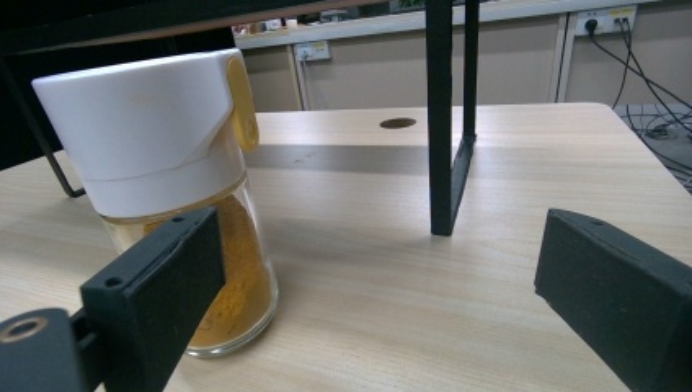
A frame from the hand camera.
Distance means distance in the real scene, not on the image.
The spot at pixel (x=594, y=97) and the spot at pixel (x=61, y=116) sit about 182.8 centimetres from each other.
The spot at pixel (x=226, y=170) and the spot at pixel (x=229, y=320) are 7.4 centimetres apart.
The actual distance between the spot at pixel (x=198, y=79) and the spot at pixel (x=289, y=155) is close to 34.3 centimetres.
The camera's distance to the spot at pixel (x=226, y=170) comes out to 15.3 centimetres.
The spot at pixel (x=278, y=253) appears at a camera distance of 26.9 centimetres.
